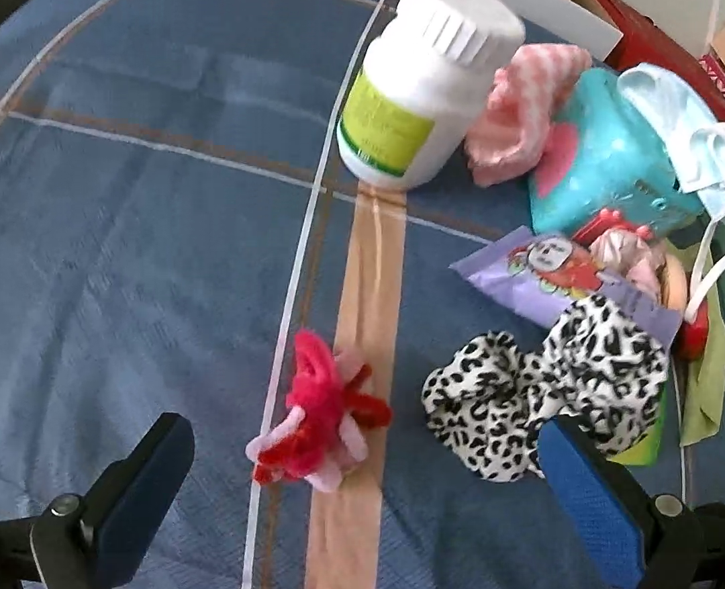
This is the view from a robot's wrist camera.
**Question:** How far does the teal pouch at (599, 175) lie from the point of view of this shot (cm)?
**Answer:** around 16.4 cm

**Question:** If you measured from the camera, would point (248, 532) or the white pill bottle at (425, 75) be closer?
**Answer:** point (248, 532)

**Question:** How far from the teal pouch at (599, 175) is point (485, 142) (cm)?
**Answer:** around 5.7 cm

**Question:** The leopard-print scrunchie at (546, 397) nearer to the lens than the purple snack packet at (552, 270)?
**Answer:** yes

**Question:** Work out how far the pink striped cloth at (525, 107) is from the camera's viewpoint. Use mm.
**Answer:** around 170 mm

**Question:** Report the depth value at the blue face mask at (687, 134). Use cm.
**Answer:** around 13.8 cm

